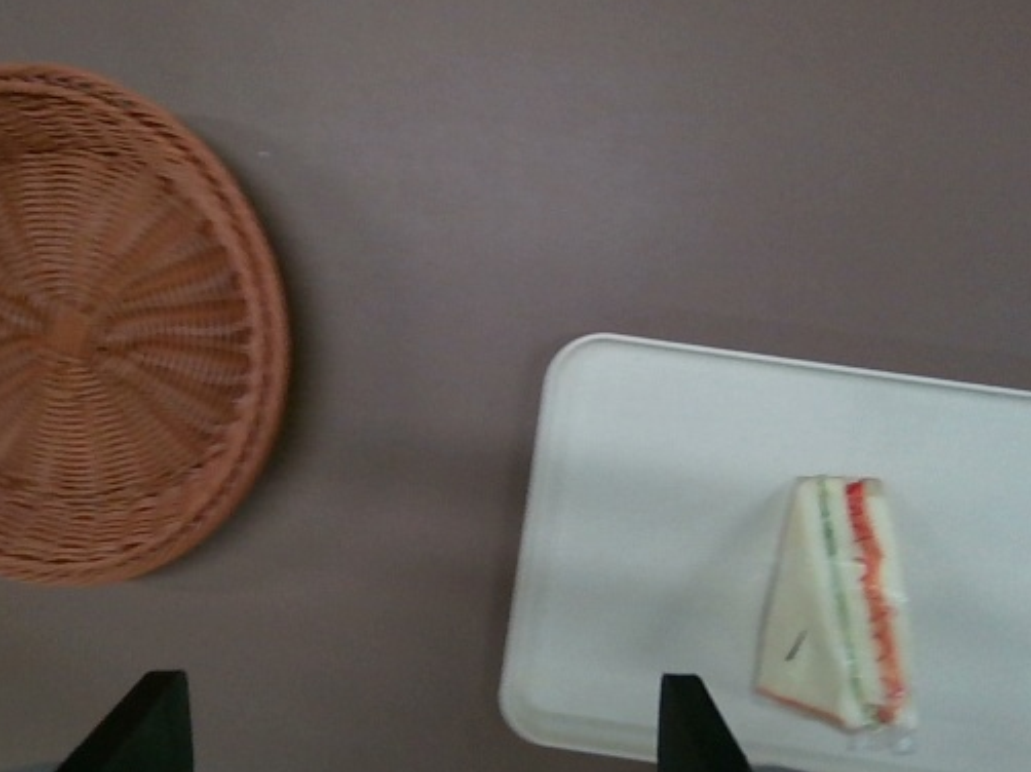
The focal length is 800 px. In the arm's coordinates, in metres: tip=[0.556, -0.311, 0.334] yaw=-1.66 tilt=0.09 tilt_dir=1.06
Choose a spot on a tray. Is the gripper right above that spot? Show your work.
Tray: at (650, 541)
Spot straight below the gripper: (511, 442)
Offset right in the image ≈ 0.086 m
Offset up in the image ≈ -0.062 m
Image right, in the arm's axes = (cos(yaw), sin(yaw)) = (cos(-1.66), sin(-1.66)) = (-0.089, -0.996)
Image up, in the arm's axes = (-sin(yaw), cos(yaw)) = (0.996, -0.089)
Move = offset right · image right + offset up · image up = 0.086 · (-0.089, -0.996) + (-0.062) · (0.996, -0.089) = (-0.069, -0.080) m
Goal = tip + move = (0.556, -0.311) + (-0.069, -0.080) = (0.487, -0.391) m
Distance to move = √((-0.069)² + (-0.080)²) = 0.106 m
Lined up (within 0.02 m)? 0.106 ≥ 0.02, so no
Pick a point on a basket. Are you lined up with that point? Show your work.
Basket: at (46, 317)
Spot straight below the gripper: (511, 442)
Offset right in the image ≈ -0.284 m
Offset up in the image ≈ 0.079 m
Image right, in the arm's axes = (cos(yaw), sin(yaw)) = (cos(-1.66), sin(-1.66)) = (-0.089, -0.996)
Image up, in the arm's axes = (-sin(yaw), cos(yaw)) = (0.996, -0.089)
Move = offset right · image right + offset up · image up = -0.284 · (-0.089, -0.996) + 0.079 · (0.996, -0.089) = (0.104, 0.276) m
Goal = tip + move = (0.556, -0.311) + (0.104, 0.276) = (0.660, -0.035) m
Distance to move = √(0.104² + 0.276²) = 0.295 m
Lined up (within 0.02 m)? 0.295 ≥ 0.02, so no
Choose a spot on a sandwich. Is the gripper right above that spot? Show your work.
Sandwich: at (836, 604)
Spot straight below the gripper: (511, 442)
Offset right in the image ≈ 0.181 m
Offset up in the image ≈ -0.081 m
Image right, in the arm's axes = (cos(yaw), sin(yaw)) = (cos(-1.66), sin(-1.66)) = (-0.089, -0.996)
Image up, in the arm's axes = (-sin(yaw), cos(yaw)) = (0.996, -0.089)
Move = offset right · image right + offset up · image up = 0.181 · (-0.089, -0.996) + (-0.081) · (0.996, -0.089) = (-0.097, -0.173) m
Goal = tip + move = (0.556, -0.311) + (-0.097, -0.173) = (0.459, -0.484) m
Distance to move = √((-0.097)² + (-0.173)²) = 0.198 m
Lined up (within 0.02 m)? 0.198 ≥ 0.02, so no
